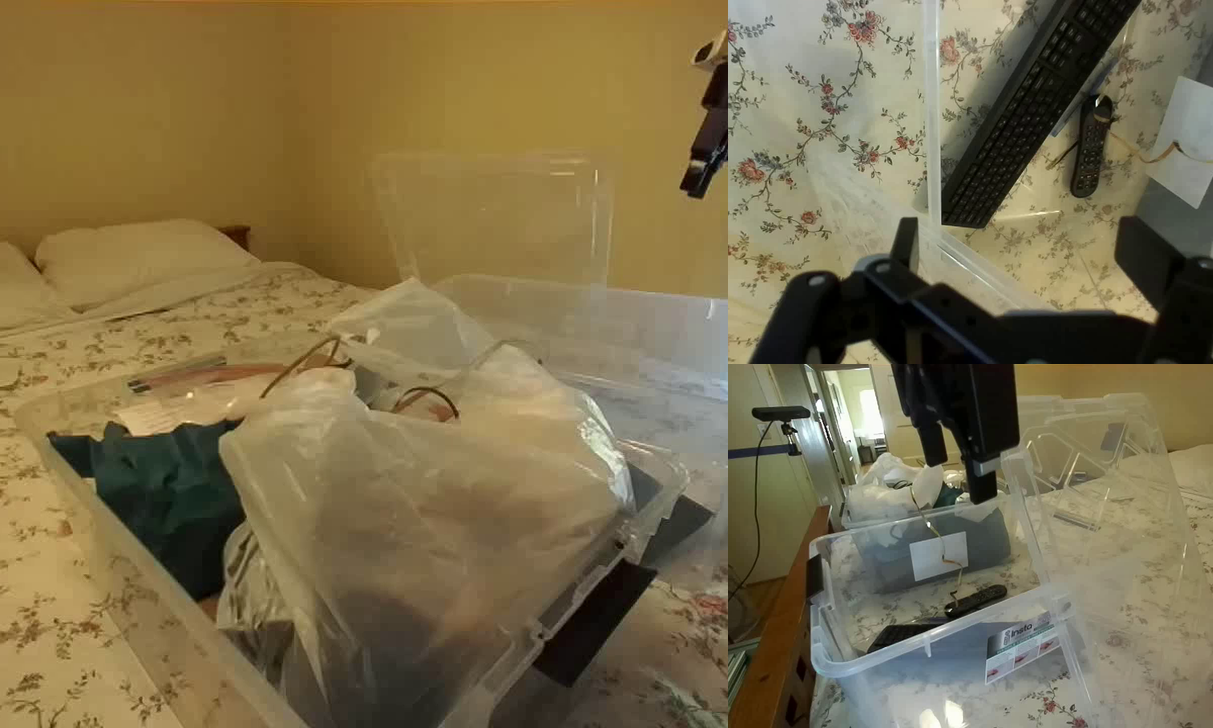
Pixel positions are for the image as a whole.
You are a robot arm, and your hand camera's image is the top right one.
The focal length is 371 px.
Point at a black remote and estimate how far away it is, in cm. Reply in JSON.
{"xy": [1089, 147], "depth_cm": 62.5}
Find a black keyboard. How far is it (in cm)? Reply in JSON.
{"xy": [1028, 116], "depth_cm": 57.6}
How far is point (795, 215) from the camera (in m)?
0.583
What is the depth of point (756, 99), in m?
0.483
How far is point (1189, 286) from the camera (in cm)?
9.7
